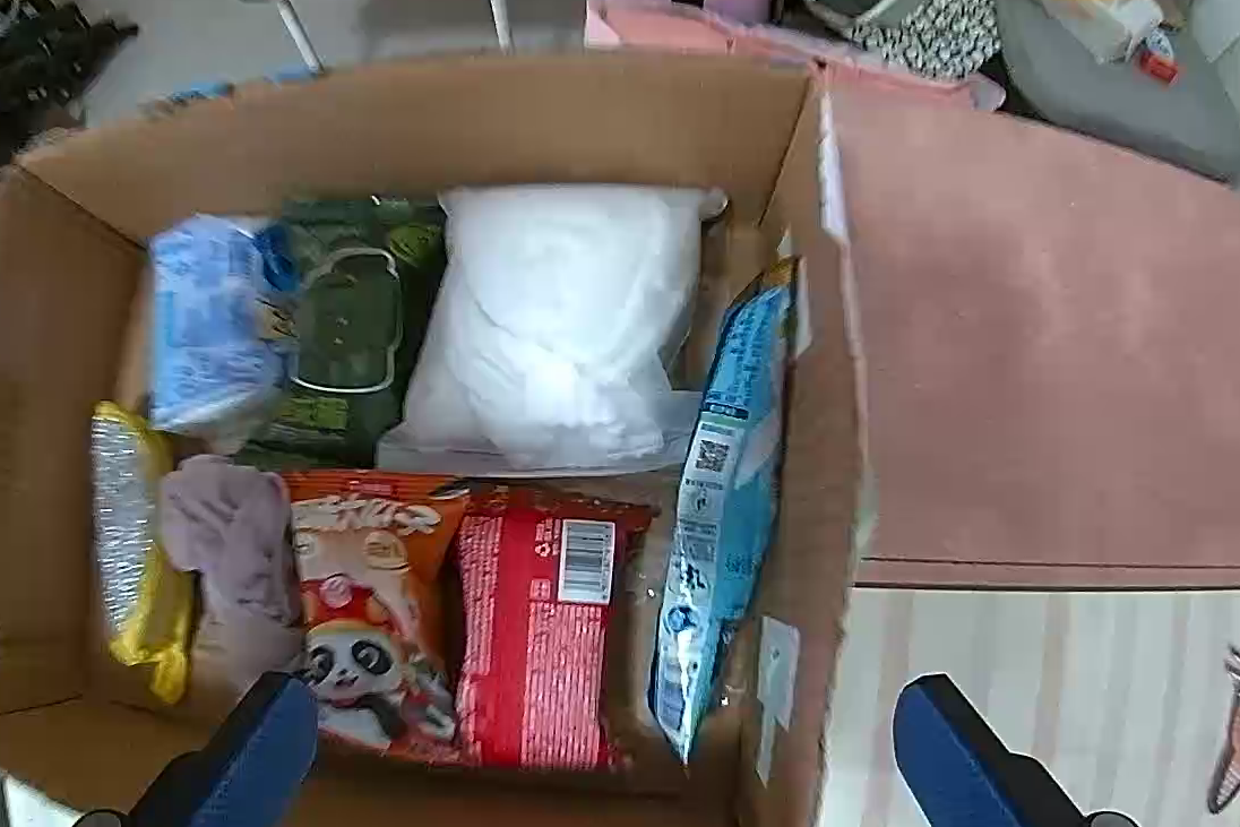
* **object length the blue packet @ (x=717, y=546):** 17 centimeters
